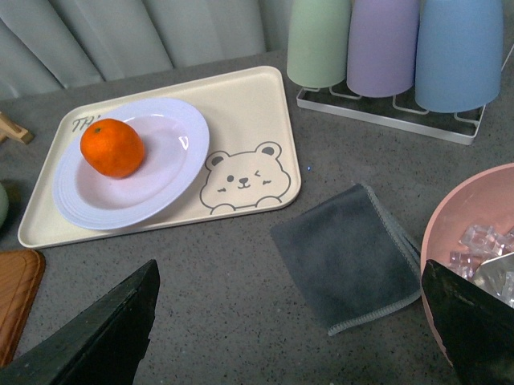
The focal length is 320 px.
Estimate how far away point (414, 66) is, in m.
0.349
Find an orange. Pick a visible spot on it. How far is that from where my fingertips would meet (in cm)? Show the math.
Where the fingertips would meet: pixel (282, 267), depth ~ 10.0 cm
Orange: pixel (111, 144), depth ~ 40.2 cm
Forward = object depth - fingertip depth = 40.2 - 10.0 = 30.2 cm
Right of the fingertips ~ -19.2 cm
Down from the fingertips ~ -8.7 cm
Total distance = sqrt(forward**2 + right**2 + down**2) = sqrt(30.2**2 + (-19.2)**2 + (-8.7)**2) = 36.8 cm
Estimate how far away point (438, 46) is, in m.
0.304
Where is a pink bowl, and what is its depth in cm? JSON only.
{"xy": [483, 200], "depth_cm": 26.5}
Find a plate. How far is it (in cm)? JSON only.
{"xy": [95, 200], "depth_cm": 41.7}
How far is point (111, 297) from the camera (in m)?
0.079
